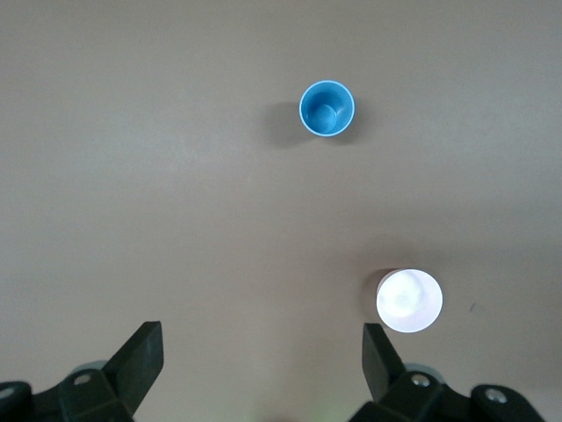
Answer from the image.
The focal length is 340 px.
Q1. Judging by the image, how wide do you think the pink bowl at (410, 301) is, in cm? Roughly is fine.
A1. 12

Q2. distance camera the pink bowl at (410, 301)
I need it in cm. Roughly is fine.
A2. 63

